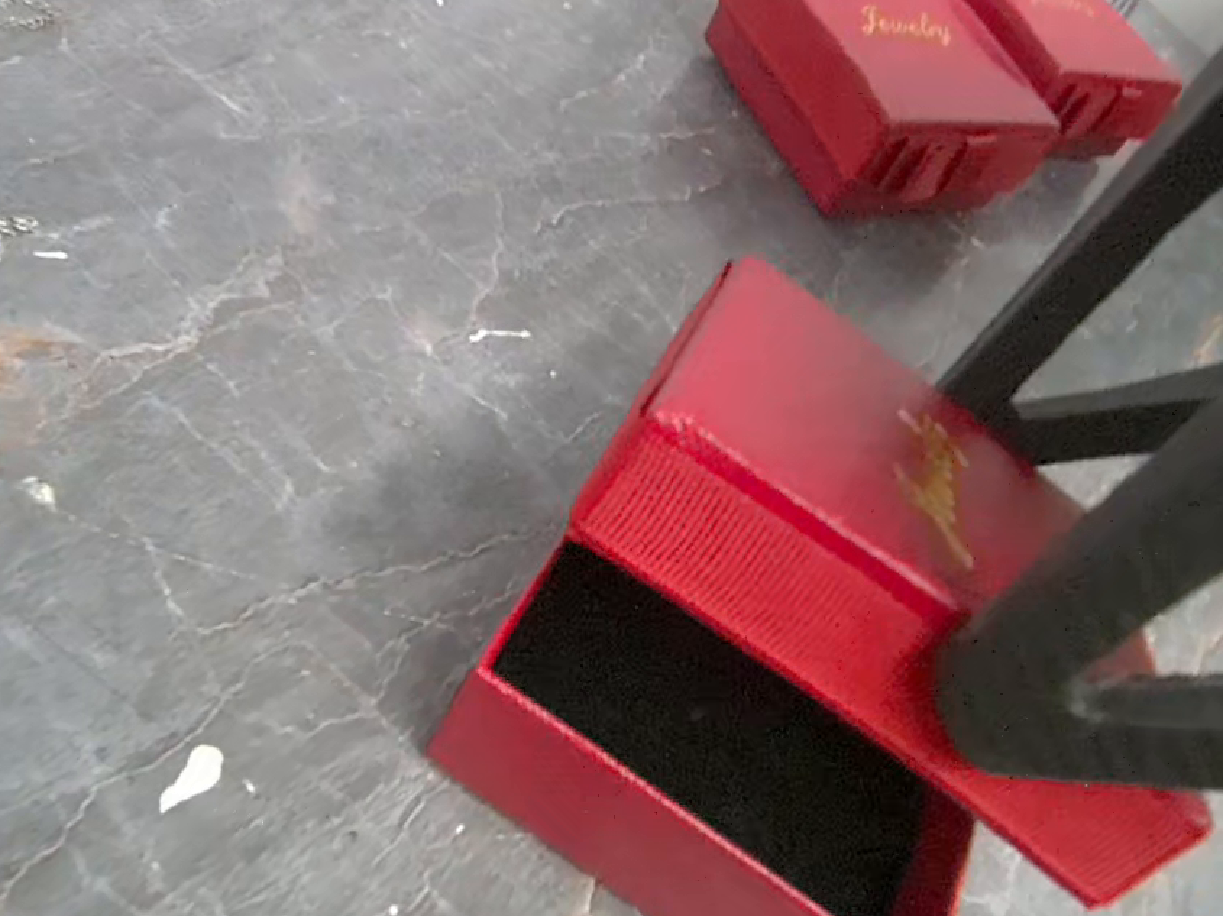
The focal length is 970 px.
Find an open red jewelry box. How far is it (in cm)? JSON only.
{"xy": [636, 829], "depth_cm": 14.8}
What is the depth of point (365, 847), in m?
0.154
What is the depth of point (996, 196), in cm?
35.2
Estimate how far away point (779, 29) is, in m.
0.298
